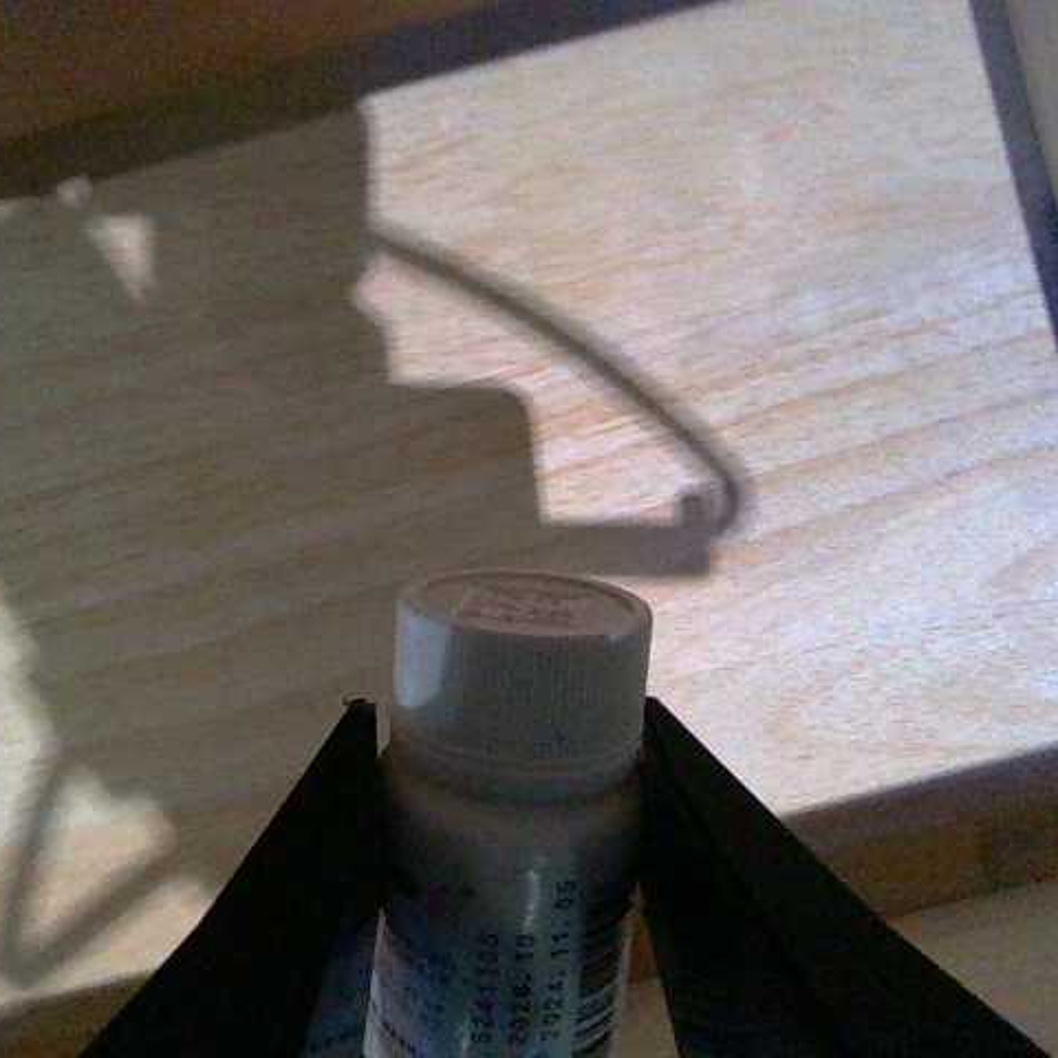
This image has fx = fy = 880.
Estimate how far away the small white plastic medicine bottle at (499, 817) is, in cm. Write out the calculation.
Actual size ≈ 2.5 cm
Edge pixels: (389, 810), (638, 827)
Size in pixels = √((638 - 389)² + (827 - 810)²) = 250 px
Depth = focal length · actual size / size in pixels = 880 · 2.5 / 250 = 8.8 cm
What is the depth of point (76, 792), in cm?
21.0
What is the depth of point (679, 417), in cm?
20.3
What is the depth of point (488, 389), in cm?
20.6
